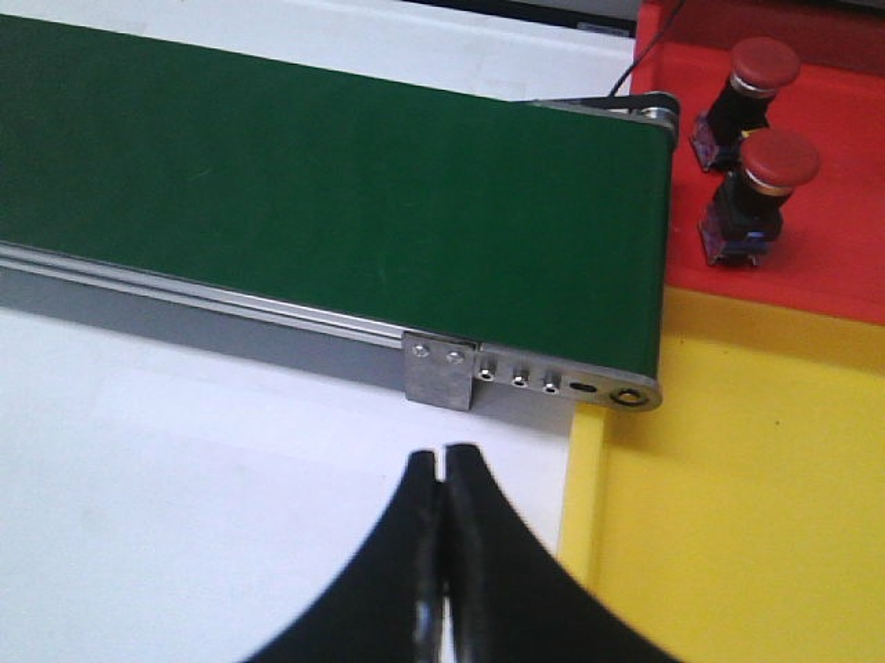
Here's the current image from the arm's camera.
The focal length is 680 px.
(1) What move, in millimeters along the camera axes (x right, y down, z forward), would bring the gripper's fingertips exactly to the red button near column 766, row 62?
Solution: (179, -172, 264)
